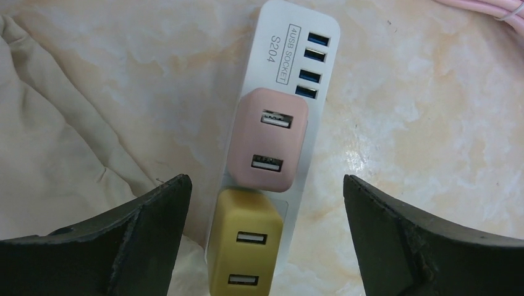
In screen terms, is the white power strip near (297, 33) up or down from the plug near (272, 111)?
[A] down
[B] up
B
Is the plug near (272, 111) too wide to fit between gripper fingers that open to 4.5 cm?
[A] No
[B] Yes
A
